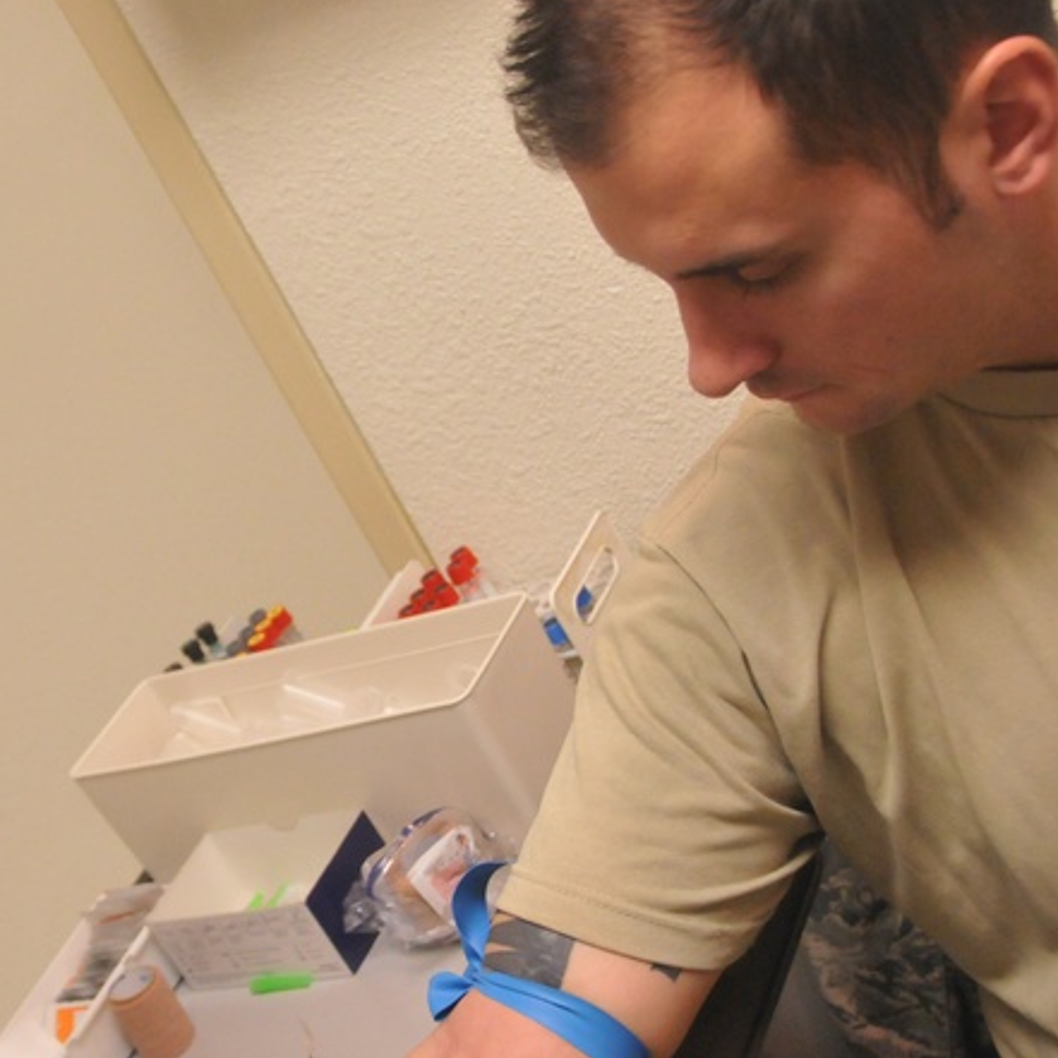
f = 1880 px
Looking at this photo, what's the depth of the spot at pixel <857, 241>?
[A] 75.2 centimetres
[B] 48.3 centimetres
A

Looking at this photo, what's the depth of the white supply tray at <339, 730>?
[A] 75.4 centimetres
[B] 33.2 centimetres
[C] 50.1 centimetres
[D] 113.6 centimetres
D

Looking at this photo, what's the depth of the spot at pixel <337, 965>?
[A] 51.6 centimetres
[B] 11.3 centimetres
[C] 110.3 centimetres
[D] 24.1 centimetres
C

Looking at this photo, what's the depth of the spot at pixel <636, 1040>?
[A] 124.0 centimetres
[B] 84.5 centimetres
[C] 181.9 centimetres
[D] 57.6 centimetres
B

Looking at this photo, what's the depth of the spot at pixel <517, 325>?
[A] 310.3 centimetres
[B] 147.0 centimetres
B

